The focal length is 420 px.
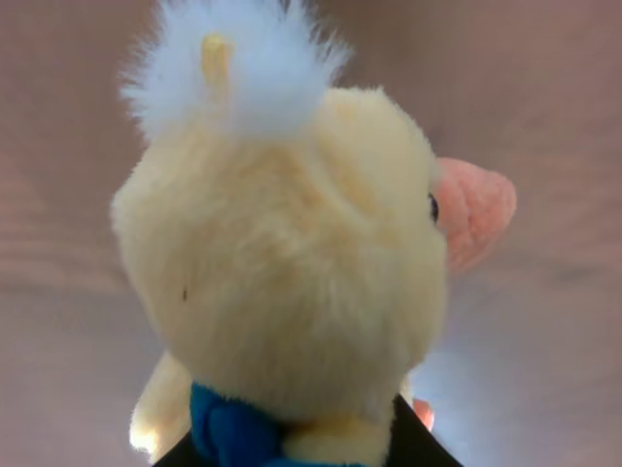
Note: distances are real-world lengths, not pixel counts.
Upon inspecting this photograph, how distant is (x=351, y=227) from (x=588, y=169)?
0.206 meters

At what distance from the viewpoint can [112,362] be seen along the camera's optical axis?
229 millimetres

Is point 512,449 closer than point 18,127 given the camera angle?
No

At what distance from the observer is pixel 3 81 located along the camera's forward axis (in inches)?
7.94

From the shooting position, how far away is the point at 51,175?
0.210 metres

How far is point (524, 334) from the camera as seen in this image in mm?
224

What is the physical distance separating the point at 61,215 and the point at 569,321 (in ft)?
0.889

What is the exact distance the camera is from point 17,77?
20.1 cm

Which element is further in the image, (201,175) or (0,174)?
(0,174)

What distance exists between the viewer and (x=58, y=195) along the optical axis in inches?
8.33

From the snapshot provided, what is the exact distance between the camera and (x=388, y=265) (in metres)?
0.056

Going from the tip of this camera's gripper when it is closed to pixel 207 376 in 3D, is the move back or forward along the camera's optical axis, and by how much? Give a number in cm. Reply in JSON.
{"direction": "back", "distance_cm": 3.6}

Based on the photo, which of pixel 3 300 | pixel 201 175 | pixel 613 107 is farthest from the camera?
pixel 3 300

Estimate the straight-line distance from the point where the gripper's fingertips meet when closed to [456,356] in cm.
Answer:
15.8

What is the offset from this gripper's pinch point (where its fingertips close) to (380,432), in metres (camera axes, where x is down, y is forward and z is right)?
(-0.005, -0.035, 0.012)

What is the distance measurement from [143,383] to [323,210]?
8.64 inches

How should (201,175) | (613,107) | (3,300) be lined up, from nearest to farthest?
1. (201,175)
2. (613,107)
3. (3,300)

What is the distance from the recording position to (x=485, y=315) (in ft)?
0.729

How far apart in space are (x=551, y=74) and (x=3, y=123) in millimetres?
268

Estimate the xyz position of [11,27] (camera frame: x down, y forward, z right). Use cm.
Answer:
(-9.8, 19.7, -14.3)

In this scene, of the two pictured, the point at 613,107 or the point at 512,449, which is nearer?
the point at 613,107

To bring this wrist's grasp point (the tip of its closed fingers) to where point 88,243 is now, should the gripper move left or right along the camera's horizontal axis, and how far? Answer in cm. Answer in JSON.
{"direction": "left", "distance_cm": 11.3}

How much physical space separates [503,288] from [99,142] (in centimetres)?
21.9

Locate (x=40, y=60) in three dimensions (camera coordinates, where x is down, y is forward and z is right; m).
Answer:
(-0.084, 0.200, -0.131)

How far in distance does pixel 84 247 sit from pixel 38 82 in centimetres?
8.4

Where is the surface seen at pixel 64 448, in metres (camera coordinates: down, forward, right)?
(0.124, 0.239, -0.143)

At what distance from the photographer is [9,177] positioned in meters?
0.210
